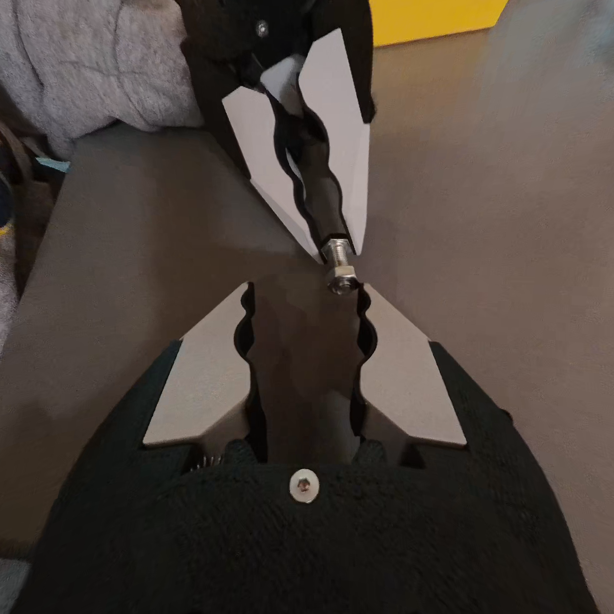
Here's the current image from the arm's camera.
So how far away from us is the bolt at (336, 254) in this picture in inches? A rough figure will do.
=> It's 6 inches away.
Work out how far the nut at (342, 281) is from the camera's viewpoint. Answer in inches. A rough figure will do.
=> Maybe 5 inches.
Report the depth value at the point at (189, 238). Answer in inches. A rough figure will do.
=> It's 7 inches away.
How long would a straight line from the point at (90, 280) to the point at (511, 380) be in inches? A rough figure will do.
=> Just about 11 inches.
